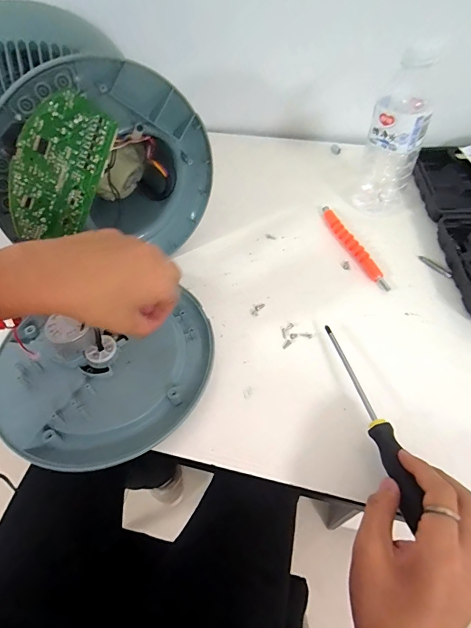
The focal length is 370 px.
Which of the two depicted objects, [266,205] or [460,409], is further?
[266,205]

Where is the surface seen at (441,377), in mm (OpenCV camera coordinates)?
(227, 70, 409)

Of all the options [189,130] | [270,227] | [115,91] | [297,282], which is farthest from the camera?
[270,227]

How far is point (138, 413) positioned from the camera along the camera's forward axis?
372 mm

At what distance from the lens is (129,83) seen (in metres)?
0.37

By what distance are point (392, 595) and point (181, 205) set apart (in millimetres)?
458

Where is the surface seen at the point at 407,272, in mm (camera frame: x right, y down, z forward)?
(224, -54, 484)

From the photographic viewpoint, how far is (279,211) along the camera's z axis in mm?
565

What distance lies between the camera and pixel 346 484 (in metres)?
0.34

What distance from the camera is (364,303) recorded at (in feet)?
1.51

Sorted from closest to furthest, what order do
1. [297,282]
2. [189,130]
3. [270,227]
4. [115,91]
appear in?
1. [115,91]
2. [189,130]
3. [297,282]
4. [270,227]

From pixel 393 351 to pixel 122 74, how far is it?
0.41 meters

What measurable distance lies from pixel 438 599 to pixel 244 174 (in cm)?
56.6

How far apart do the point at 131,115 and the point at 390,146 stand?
31.1cm

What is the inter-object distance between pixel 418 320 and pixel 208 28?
0.52m

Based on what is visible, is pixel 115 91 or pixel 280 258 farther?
pixel 280 258

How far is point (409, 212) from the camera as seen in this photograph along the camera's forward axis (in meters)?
0.54

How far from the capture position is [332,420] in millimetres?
384

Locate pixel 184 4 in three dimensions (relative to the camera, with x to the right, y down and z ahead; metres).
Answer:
(-0.071, -0.429, 0.515)

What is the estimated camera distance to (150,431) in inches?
14.61

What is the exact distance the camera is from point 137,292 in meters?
0.30

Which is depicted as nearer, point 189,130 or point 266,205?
point 189,130

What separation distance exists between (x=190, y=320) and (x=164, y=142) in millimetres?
215
